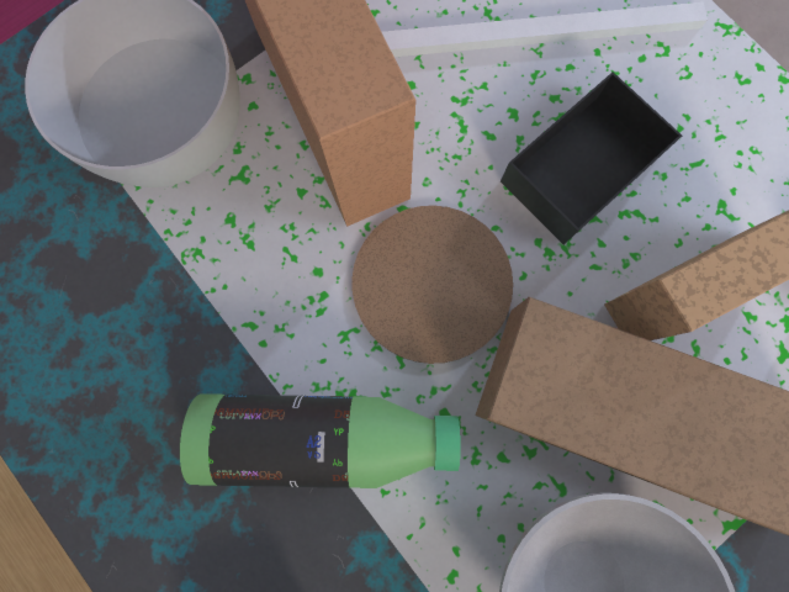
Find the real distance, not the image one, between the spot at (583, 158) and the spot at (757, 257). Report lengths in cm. 12.7
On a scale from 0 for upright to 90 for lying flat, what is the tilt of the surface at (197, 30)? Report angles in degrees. 10
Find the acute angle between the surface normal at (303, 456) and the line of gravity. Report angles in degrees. 15
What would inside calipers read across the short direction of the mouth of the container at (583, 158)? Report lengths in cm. 5.6
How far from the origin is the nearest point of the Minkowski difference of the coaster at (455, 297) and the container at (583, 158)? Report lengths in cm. 2.9
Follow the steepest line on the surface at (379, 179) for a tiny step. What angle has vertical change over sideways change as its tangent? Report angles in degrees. 90
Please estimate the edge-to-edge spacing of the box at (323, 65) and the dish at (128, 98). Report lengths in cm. 2.2
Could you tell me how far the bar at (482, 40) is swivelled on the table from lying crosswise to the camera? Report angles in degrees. 6
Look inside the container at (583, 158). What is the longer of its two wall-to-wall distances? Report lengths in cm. 8.9
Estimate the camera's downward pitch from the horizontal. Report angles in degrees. 79
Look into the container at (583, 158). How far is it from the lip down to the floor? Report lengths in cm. 2.8
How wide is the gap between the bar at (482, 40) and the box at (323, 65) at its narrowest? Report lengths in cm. 0.6
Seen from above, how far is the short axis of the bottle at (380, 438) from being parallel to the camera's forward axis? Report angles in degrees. 1
